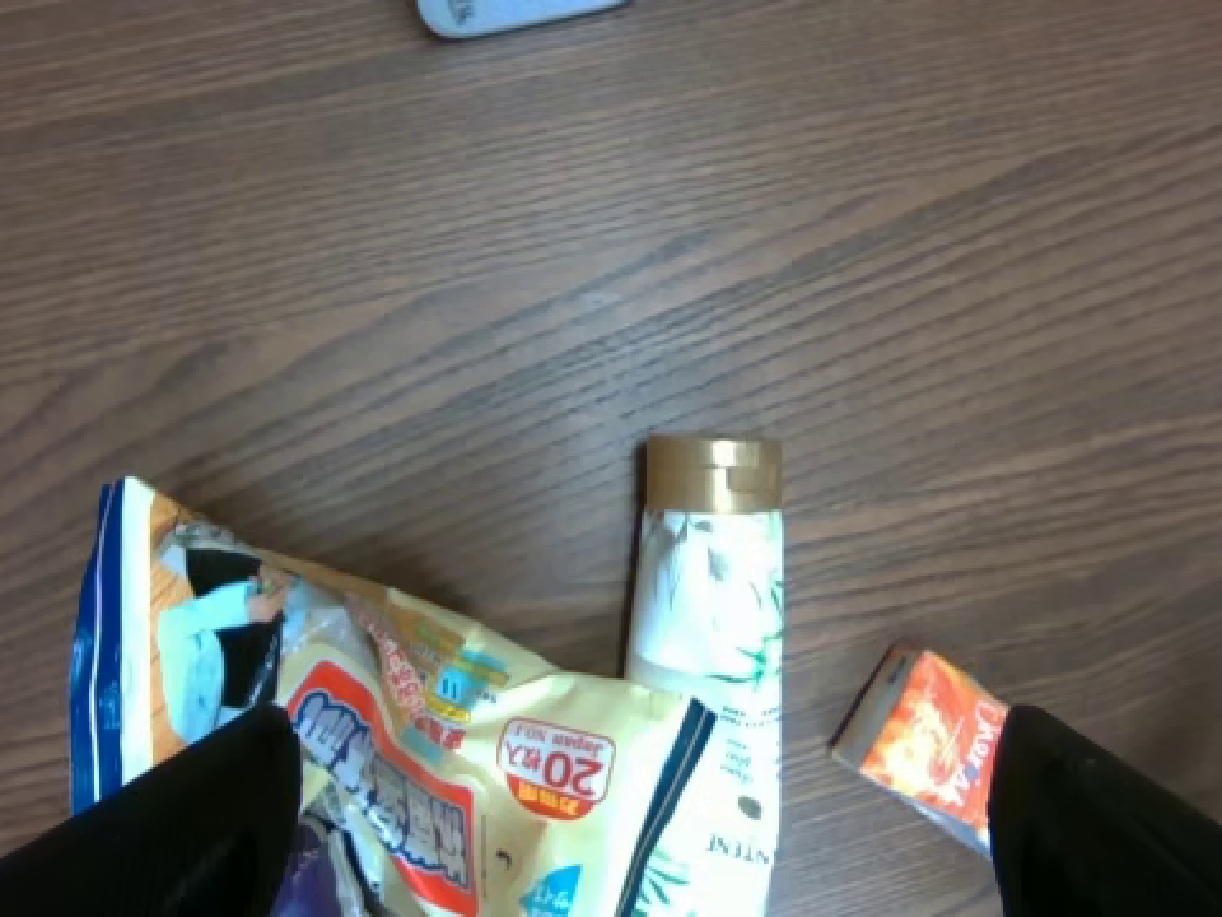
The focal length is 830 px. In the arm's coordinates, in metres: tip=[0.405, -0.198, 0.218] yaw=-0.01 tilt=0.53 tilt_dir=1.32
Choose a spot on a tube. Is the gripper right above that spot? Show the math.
Tube: at (706, 625)
Going straight down, the gripper lands at: (548, 580)
Gap right in the image: about 0.052 m
Gap up in the image: about -0.011 m
Image right, in the arm's axes = (cos(yaw), sin(yaw)) = (cos(-0.01), sin(-0.01)) = (1.000, -0.010)
Image up, in the arm's axes = (-sin(yaw), cos(yaw)) = (0.010, 1.000)
Move = gap right * image right + gap up * image up = 0.052 * (1.000, -0.010) + (-0.011) * (0.010, 1.000) = (0.052, -0.012) m
Goal = tip + move = (0.405, -0.198) + (0.052, -0.012) = (0.457, -0.210) m
Length of the move = sqrt(0.052^2 + (-0.012)^2) = 0.053 m
Lined up (within 0.02 m)? 0.053 >= 0.02, so no
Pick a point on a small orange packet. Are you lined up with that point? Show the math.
Small orange packet: at (920, 734)
Going straight down, the gripper lands at: (548, 580)
Gap right in the image: about 0.136 m
Gap up in the image: about -0.054 m
Image right, in the arm's axes = (cos(yaw), sin(yaw)) = (cos(-0.01), sin(-0.01)) = (1.000, -0.010)
Image up, in the arm's axes = (-sin(yaw), cos(yaw)) = (0.010, 1.000)
Move = gap right * image right + gap up * image up = 0.136 * (1.000, -0.010) + (-0.054) * (0.010, 1.000) = (0.135, -0.055) m
Goal = tip + move = (0.405, -0.198) + (0.135, -0.055) = (0.540, -0.253) m
Length of the move = sqrt(0.135^2 + (-0.055)^2) = 0.146 m
Lined up (within 0.02 m)? 0.146 >= 0.02, so no
